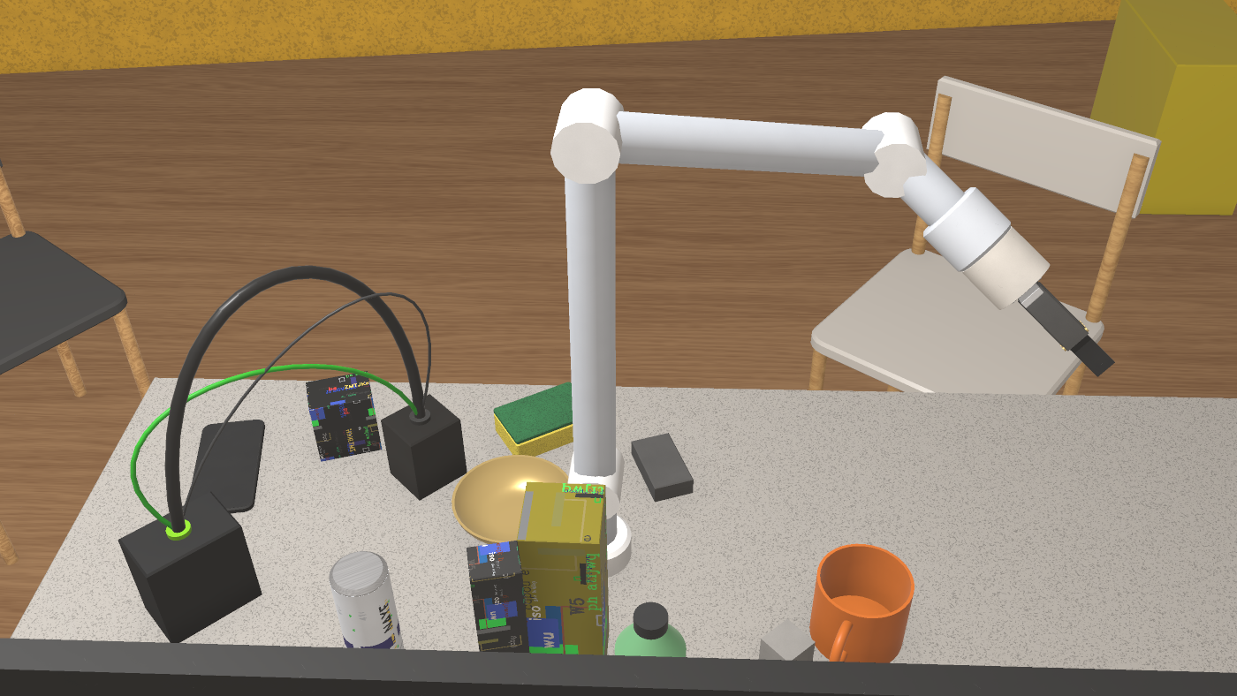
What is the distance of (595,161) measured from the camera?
3.006ft

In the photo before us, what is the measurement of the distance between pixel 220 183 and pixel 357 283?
2732mm

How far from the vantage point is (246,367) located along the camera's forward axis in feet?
9.581

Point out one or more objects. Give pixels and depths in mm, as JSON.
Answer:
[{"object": "mug", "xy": [861, 593], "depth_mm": 1189}, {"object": "box", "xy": [498, 597], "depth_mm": 971}]

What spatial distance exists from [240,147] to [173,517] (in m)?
2.945

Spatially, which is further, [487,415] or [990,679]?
[487,415]

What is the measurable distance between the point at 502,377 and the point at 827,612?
1849mm

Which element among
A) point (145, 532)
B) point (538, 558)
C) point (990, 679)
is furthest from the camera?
point (145, 532)

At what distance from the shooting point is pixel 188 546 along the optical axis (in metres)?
1.120

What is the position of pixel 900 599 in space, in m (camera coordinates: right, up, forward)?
(0.278, -0.247, 1.148)

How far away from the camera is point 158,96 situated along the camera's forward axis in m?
4.120

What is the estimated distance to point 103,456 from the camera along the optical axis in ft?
8.771

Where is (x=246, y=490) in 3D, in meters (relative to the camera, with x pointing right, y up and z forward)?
(-0.420, -0.161, 1.315)

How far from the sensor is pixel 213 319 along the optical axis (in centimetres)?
103.3

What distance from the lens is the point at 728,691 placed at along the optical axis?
60.4 centimetres

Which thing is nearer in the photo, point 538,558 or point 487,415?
point 538,558

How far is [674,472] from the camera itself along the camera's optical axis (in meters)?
1.310

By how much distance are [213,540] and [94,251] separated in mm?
2522
